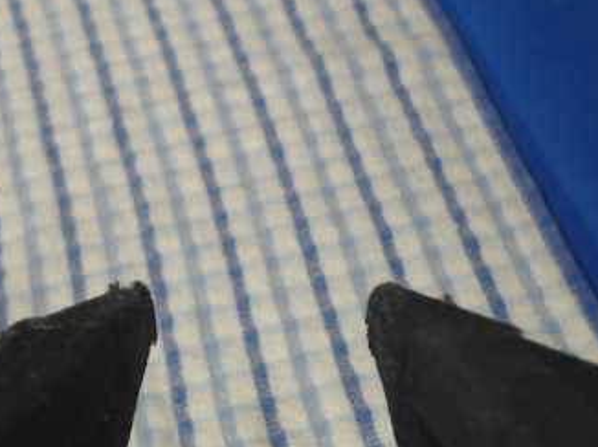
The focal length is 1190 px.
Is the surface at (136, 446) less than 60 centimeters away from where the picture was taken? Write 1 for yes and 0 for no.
1
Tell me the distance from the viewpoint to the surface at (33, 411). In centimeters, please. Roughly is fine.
It's about 10 centimeters away.
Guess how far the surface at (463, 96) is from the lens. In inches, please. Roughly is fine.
Roughly 18 inches from the viewpoint.
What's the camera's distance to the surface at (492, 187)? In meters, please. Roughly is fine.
About 0.43 meters from the camera.
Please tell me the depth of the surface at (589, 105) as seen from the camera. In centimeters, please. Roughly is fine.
45 centimeters.
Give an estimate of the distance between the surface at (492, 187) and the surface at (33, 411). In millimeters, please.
It's about 344 millimeters.
